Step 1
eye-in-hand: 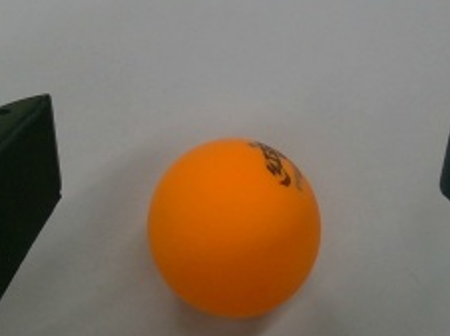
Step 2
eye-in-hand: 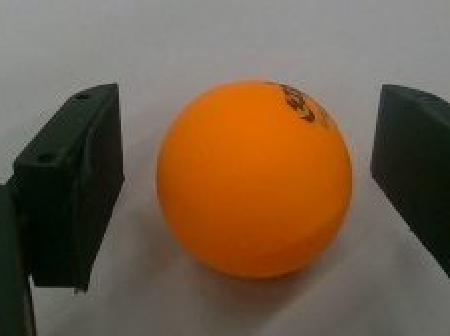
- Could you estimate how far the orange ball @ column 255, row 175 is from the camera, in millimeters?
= 79
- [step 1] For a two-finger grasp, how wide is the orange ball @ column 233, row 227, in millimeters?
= 39
